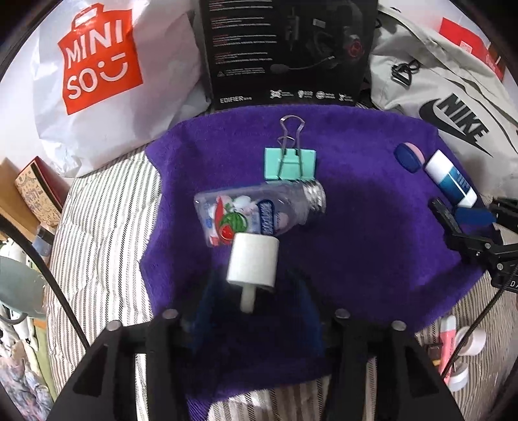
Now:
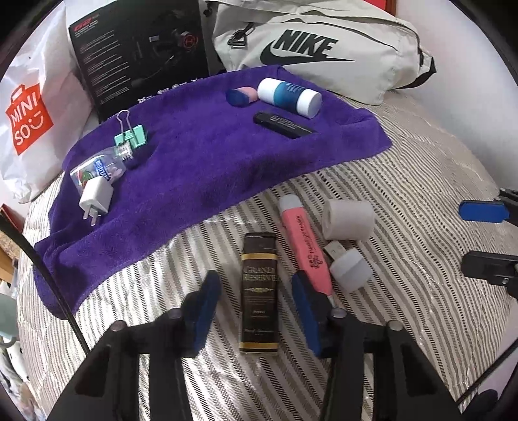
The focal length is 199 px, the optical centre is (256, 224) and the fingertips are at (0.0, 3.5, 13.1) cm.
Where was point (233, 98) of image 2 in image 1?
[405, 158]
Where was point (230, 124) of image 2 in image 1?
[409, 199]
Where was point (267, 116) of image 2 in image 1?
[441, 207]
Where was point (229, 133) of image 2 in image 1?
[412, 217]
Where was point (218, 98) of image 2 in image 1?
[381, 142]
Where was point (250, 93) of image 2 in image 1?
[421, 160]
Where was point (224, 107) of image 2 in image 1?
[393, 163]
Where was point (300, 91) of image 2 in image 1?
[467, 189]
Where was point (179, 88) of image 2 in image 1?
[346, 110]
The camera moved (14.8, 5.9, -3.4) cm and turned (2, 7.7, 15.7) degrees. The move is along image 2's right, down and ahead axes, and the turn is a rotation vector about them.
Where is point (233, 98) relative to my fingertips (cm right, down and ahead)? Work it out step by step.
In image 1: (405, 158)
Lens distortion: too large to triangulate
Depth ~ 22.2 cm
Right of the camera ~ -2.9 cm
Down from the camera ~ -16.5 cm
From the fingertips = (right, down, depth) - fingertips = (-2.9, -16.5, 22.2) - (0.0, 3.5, 13.1) = (-2.9, -20.0, 9.1) cm
Would closing now pinch that exact spot? no
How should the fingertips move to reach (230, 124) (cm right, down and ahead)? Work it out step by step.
In image 1: (409, 199)
Lens distortion: too large to triangulate
Depth ~ 20.8 cm
Right of the camera ~ -2.9 cm
Down from the camera ~ -11.6 cm
From the fingertips = (right, down, depth) - fingertips = (-2.9, -11.6, 20.8) - (0.0, 3.5, 13.1) = (-2.9, -15.1, 7.7) cm
Would closing now pinch that exact spot? no
